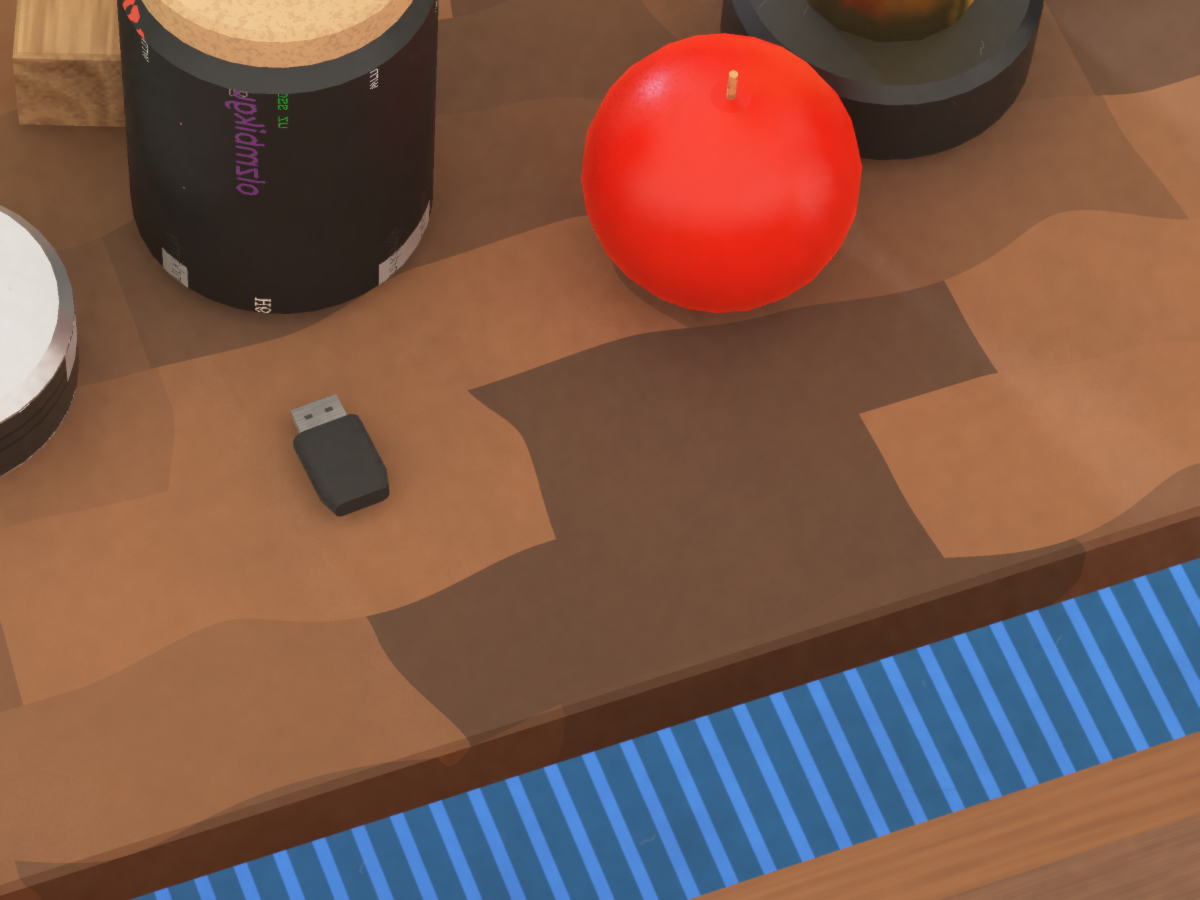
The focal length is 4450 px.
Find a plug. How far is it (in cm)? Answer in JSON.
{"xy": [339, 456], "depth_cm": 123.9}
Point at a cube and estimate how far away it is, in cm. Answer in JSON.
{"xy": [68, 63], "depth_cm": 127.8}
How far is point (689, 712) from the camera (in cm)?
123.7
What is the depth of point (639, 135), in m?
1.233
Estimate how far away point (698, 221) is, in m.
1.227
